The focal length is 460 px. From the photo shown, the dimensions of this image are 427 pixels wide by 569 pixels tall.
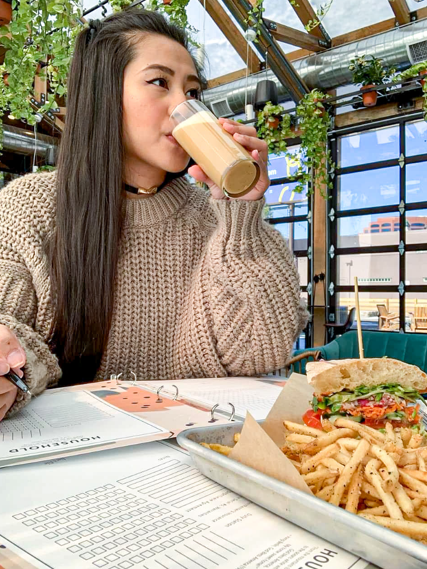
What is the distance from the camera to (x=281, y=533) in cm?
39

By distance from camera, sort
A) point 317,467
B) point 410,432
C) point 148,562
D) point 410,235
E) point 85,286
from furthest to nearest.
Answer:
point 410,235 > point 85,286 > point 410,432 > point 317,467 > point 148,562

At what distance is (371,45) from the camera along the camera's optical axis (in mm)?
5692

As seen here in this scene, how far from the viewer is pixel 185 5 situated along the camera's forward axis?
257 centimetres

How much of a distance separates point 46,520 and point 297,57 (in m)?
7.52

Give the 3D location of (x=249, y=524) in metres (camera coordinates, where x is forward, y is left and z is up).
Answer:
(0.40, -0.03, -0.21)

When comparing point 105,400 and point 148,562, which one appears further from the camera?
point 105,400

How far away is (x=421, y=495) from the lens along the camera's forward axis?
0.42m

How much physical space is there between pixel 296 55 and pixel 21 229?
6726 mm

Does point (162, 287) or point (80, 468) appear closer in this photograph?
point (80, 468)

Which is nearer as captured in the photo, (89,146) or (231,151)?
(231,151)

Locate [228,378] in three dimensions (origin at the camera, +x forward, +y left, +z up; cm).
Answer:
(128, -4, -26)

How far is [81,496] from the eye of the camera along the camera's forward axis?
1.49ft

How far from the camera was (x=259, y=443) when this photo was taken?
0.46m

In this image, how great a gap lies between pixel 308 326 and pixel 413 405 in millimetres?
6731

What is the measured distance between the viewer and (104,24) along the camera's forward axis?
144 centimetres

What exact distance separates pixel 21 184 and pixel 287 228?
6.72 m

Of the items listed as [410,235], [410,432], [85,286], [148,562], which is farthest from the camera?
[410,235]

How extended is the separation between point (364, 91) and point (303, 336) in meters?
3.84

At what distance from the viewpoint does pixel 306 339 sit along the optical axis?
7544 mm

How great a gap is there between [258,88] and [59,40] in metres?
3.56

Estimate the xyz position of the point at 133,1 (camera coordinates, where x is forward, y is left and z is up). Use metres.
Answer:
(2.75, 0.48, 1.70)

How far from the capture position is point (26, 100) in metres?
2.46
